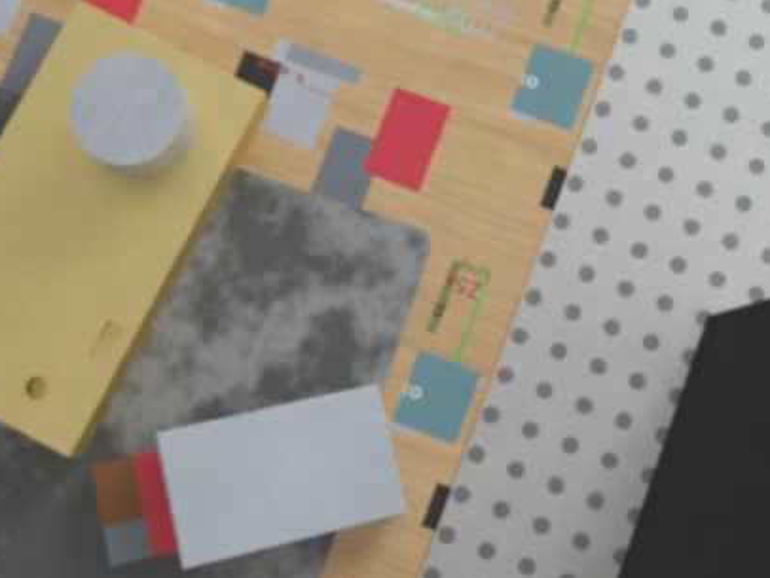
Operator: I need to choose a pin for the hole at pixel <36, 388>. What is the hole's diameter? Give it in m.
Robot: 0.011m
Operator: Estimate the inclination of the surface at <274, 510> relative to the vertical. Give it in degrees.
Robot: 77 deg
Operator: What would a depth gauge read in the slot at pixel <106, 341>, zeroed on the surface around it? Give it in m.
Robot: 0.004m
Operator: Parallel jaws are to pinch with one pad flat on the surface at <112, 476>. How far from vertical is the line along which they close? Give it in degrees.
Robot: 0 deg
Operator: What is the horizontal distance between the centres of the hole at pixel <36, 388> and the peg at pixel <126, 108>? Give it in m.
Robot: 0.130m
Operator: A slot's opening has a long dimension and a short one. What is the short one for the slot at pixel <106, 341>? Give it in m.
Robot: 0.009m
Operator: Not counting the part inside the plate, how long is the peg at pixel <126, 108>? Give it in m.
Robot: 0.035m
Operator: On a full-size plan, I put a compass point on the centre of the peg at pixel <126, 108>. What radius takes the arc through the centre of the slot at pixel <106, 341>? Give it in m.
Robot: 0.102m
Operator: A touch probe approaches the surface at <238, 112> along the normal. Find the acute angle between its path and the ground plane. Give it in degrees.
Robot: 90 deg
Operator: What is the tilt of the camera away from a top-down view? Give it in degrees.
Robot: 6 deg
